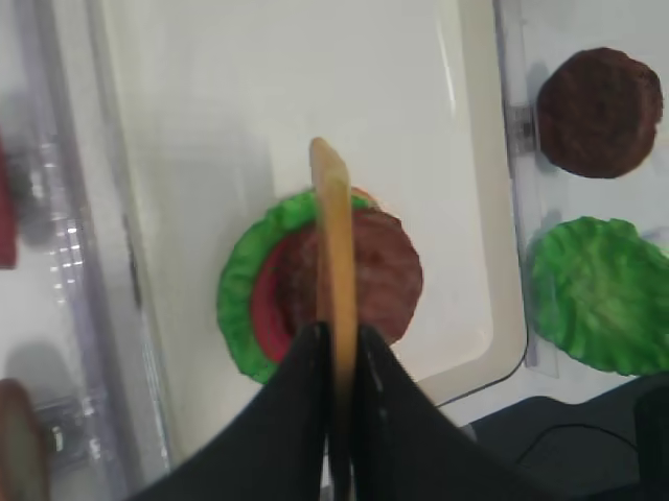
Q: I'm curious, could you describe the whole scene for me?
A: A pale tray holds a stack of a frilly green piece, a red piece and a round brown piece, like the fillings of a burger. To the right are another round brown piece and another frilly green one, while red and brown objects are partly visible at the left edge. A long, tan-orange finger-like part with a blurry dark base reaches in from the bottom.
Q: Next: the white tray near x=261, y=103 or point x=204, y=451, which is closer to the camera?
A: Point x=204, y=451.
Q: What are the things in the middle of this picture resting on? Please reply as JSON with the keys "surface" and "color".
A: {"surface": "shallow tray with rounded corners", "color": "cream white"}
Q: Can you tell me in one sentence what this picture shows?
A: A view from above shows green, red and brown pieces that look like burger fillings stacked in a pale tray, with more pieces lying around it.
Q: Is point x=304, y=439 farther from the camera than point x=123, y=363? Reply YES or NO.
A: NO.
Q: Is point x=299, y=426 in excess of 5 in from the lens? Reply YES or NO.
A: NO.
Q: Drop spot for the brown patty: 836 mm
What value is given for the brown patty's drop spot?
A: 836 mm
